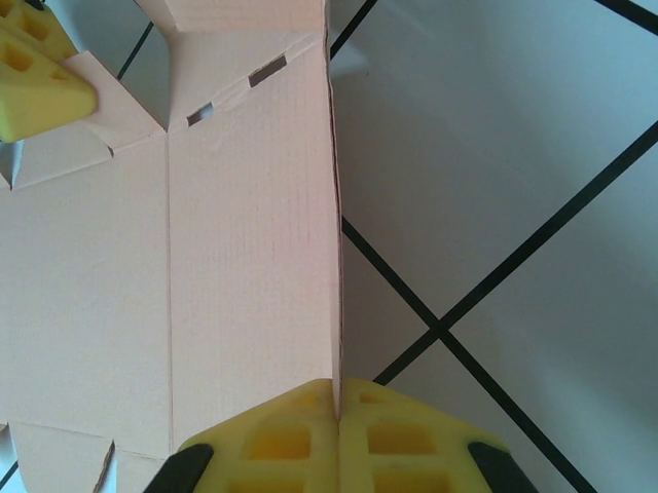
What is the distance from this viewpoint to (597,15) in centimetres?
11.4

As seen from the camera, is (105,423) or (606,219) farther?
(105,423)

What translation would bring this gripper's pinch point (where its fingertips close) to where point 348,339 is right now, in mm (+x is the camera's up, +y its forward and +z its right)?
(3, 50, 5)

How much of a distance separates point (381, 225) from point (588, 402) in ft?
0.259

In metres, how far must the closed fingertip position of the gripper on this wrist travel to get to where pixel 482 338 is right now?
0.055

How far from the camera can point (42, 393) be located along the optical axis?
0.722 ft

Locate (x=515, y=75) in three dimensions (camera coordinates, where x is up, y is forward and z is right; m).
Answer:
(0.054, 0.123, 0.057)

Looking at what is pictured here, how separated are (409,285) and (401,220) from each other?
2.2 centimetres

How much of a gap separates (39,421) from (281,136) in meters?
0.208

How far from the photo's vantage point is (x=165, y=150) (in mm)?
185

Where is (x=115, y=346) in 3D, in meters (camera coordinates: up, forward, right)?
(-0.046, 0.194, -0.103)

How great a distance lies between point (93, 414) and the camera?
20.0cm

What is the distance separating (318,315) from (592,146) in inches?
3.85

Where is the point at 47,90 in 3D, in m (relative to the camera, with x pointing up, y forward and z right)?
(0.063, 0.158, -0.110)

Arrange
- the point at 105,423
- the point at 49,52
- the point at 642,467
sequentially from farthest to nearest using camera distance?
the point at 105,423
the point at 49,52
the point at 642,467

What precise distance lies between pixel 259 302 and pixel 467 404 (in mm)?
80

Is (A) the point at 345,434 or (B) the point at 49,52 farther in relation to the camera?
(B) the point at 49,52

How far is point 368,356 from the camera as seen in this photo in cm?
14.0

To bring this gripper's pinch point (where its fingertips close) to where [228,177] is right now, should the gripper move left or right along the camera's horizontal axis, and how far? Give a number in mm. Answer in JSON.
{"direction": "left", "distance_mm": 43}

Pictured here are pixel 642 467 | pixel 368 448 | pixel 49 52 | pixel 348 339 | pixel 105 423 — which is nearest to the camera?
pixel 368 448

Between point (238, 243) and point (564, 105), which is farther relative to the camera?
point (238, 243)

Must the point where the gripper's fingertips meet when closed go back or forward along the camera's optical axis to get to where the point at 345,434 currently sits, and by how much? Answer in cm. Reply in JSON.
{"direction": "back", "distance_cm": 2.7}

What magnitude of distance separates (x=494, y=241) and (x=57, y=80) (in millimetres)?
176

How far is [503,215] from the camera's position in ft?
0.402

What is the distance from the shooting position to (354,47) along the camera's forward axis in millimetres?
149

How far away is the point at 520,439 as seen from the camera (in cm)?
11.7

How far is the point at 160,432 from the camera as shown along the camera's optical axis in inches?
6.99
